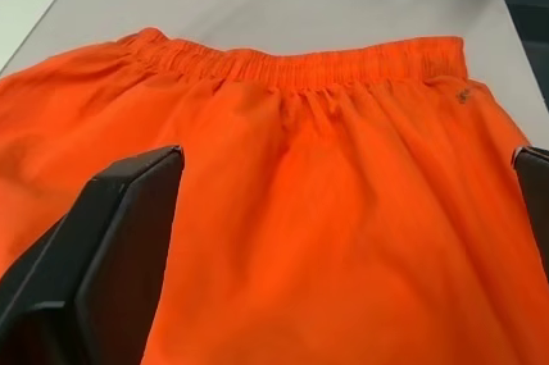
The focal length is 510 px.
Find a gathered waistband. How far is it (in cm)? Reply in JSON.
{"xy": [434, 56], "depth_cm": 28.5}
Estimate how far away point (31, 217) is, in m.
0.230
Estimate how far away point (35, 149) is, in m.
0.272
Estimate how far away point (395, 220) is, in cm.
21.2
